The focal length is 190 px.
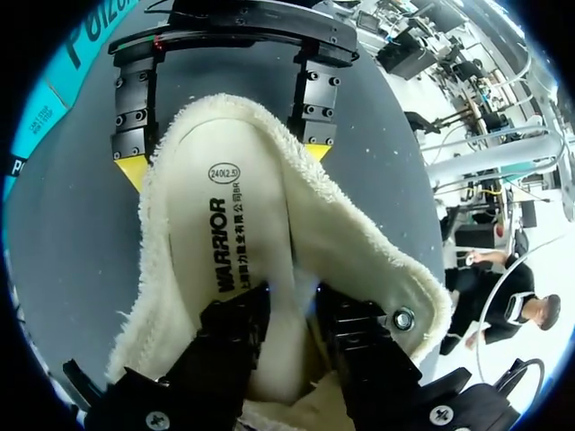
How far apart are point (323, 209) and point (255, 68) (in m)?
0.148

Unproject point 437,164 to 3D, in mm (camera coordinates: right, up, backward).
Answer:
(729, 285, -722)

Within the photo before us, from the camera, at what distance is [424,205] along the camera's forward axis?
0.186m

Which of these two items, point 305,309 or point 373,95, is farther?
point 373,95

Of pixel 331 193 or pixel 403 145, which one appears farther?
pixel 403 145

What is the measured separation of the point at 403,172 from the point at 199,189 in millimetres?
193

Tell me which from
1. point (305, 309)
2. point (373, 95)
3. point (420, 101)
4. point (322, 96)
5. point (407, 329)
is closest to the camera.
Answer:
point (407, 329)

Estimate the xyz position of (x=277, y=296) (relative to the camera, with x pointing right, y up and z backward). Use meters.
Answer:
(-0.009, -0.045, -0.106)

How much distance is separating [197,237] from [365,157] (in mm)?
150

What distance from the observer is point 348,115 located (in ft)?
0.513

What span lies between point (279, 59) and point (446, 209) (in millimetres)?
1211

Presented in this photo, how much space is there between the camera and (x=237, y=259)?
0.097 meters

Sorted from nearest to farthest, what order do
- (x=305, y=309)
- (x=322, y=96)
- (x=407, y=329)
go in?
1. (x=407, y=329)
2. (x=322, y=96)
3. (x=305, y=309)

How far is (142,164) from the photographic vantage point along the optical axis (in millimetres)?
68

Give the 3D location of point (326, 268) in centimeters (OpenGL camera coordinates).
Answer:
(1.9, -2.6, -10.1)

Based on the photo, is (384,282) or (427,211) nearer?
(384,282)

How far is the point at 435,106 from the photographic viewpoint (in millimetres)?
1618

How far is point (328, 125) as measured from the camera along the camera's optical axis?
0.094m

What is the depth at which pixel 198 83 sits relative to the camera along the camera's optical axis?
113 mm

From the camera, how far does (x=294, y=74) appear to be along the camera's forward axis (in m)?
0.142

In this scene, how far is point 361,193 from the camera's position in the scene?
153 mm

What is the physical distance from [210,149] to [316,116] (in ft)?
0.199

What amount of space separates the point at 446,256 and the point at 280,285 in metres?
1.944
